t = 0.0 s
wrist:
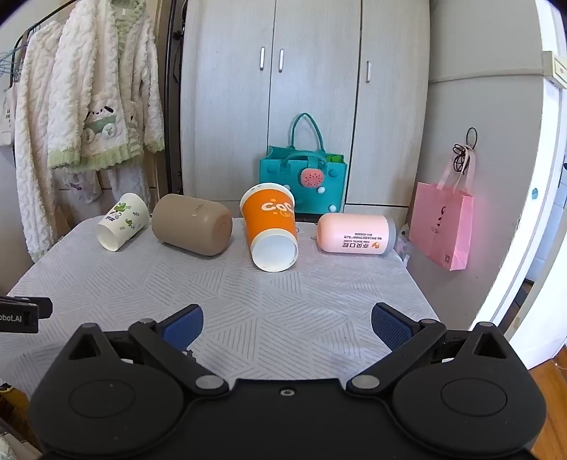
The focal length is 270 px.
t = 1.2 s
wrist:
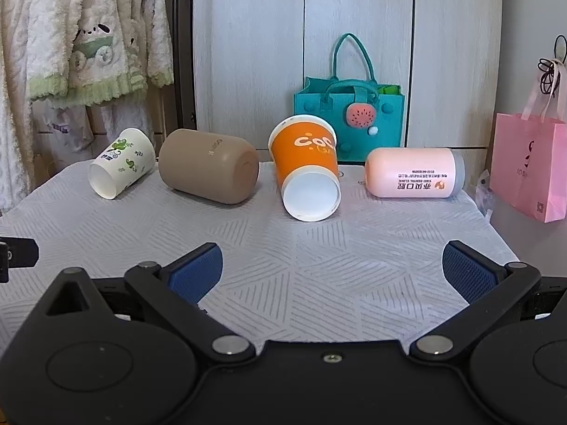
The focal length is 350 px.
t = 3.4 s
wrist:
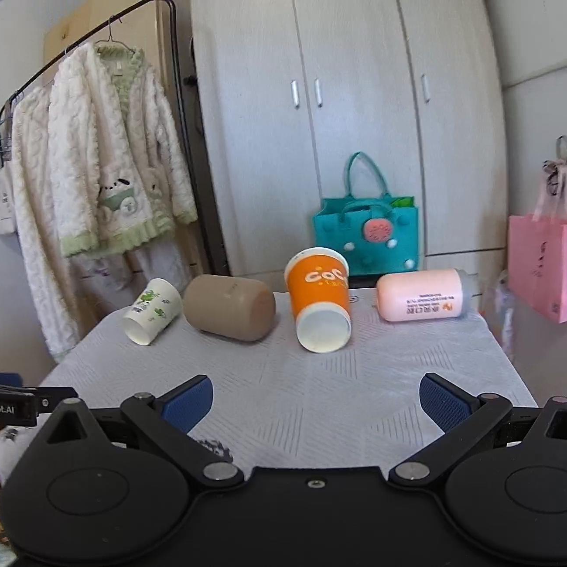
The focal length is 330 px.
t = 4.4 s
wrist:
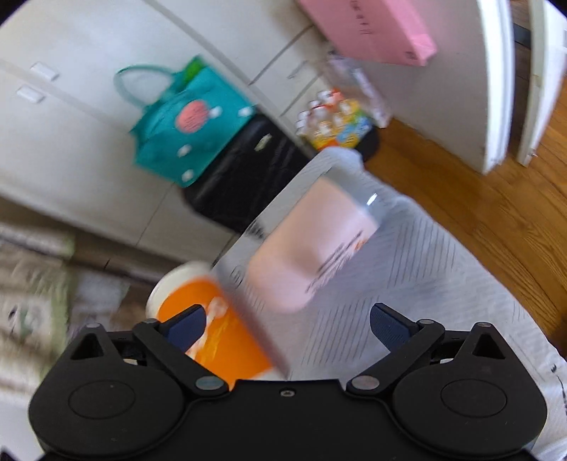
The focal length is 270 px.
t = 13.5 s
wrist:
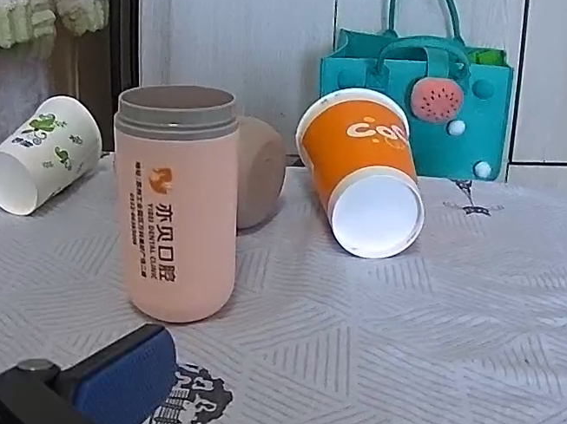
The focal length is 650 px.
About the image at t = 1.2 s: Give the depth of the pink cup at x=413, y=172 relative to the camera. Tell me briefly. The camera sees the pink cup at x=413, y=172 at a depth of 15.3 in.
